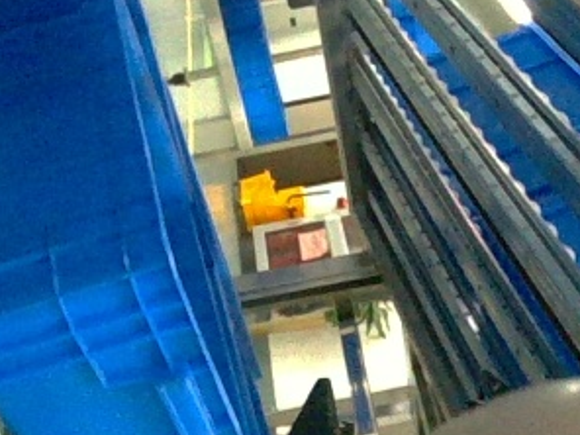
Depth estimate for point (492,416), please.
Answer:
0.081 metres.
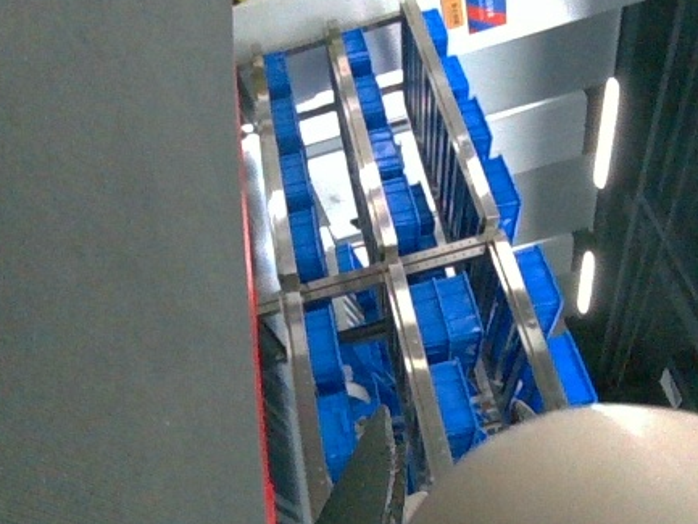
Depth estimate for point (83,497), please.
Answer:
0.383 metres.
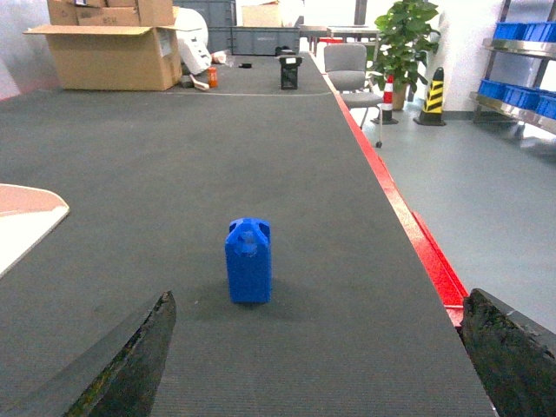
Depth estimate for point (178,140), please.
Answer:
0.921 metres.
